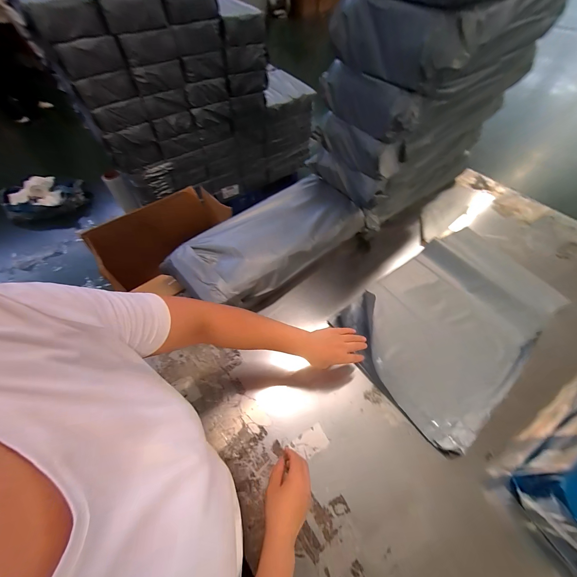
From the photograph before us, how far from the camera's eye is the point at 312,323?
686mm

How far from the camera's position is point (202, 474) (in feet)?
0.867

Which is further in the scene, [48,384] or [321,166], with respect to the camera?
[321,166]

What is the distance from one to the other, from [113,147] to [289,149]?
1.085 metres

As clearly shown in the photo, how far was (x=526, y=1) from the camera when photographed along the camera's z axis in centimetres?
50.6

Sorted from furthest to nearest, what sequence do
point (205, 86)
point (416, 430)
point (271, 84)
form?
point (271, 84)
point (205, 86)
point (416, 430)

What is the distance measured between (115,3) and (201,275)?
38.65 inches

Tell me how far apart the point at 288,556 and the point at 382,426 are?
303 mm

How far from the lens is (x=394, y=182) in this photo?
764mm

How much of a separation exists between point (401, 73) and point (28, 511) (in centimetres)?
75.8

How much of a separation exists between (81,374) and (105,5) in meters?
1.227

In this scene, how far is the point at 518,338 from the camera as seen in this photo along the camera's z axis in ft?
2.081

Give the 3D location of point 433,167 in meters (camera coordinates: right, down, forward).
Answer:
(0.471, -0.391, 0.820)

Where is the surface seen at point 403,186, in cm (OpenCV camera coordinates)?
(38.0, -33.5, 83.4)

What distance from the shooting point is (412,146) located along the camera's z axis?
635 mm

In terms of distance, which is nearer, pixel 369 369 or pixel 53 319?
pixel 53 319

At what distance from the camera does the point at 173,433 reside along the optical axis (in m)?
0.269

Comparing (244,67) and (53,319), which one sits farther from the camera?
(244,67)

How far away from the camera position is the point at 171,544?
20.5 centimetres

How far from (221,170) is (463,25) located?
141.3 centimetres

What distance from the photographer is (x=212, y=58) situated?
1140mm

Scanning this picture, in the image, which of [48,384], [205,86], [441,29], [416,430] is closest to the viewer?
[48,384]

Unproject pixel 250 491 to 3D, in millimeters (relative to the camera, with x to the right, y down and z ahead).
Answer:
(-75, 394, 491)
